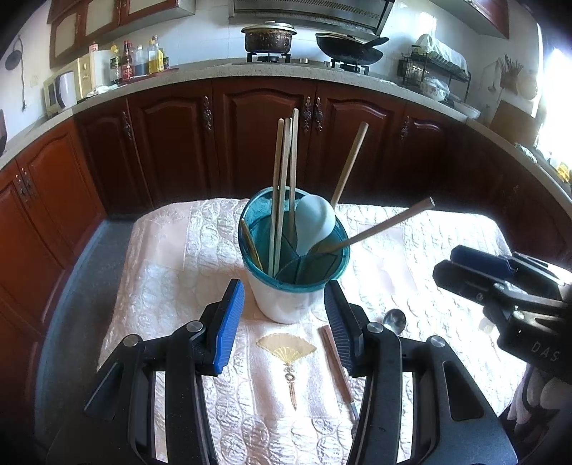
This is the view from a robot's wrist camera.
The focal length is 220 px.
Question: Tell me how far into the scene the point at [279, 410] sits, measured from the camera. No need to be exact. Answer in a sentence.
Answer: The estimated depth of the point at [279, 410] from the camera is 192 mm.

Question: Please report the distance between the lens and the point at [324, 403]. No need to be exact. Answer in a sentence.
Answer: The point at [324, 403] appears at a camera distance of 201 mm.

Question: For my depth test, please say which of the point at [222, 130] and the point at [273, 384] is the farther object. Answer in a sentence.
Answer: As for the point at [222, 130] and the point at [273, 384], the farther away is the point at [222, 130].

Question: What's the range from the camera to the point at [347, 99]? No need to be exact. Answer in a sentence.
Answer: From the viewpoint of this photo, the point at [347, 99] is 724 mm away.

Question: How far away does the point at [193, 60] sit from the point where this was shot? No need to be exact. Tell me briefly.
Answer: The point at [193, 60] sits 948 mm from the camera.

Question: Distance of the point at [166, 62] from the lens? No need to be exact. Tell me briefly.
Answer: The point at [166, 62] is at a depth of 801 mm.

Question: Calculate the distance from the point at [222, 130] to the point at [279, 410]. No need to be exact. Answer in a sentence.
Answer: The straight-line distance between the point at [222, 130] and the point at [279, 410] is 908 mm.

